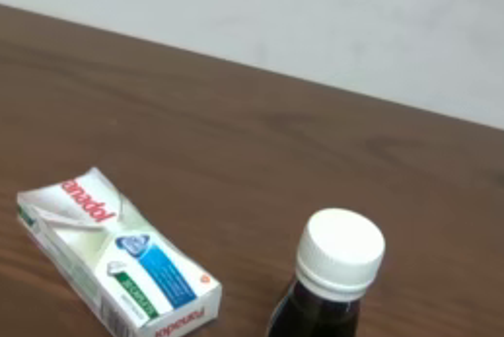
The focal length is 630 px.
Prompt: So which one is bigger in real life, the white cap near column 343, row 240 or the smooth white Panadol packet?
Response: the smooth white Panadol packet

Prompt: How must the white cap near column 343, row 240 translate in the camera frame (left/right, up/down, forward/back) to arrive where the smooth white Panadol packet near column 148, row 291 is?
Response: 3.1 inches left, then 1.3 inches down, then 2.8 inches forward

